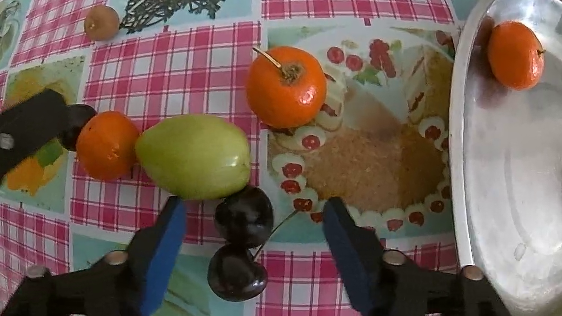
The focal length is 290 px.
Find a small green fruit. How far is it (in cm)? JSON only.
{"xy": [197, 157], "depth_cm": 11.1}
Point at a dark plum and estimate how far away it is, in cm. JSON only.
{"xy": [236, 277], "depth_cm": 11.1}
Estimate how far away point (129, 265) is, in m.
0.072
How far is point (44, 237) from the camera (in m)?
0.152
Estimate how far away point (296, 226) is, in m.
0.129
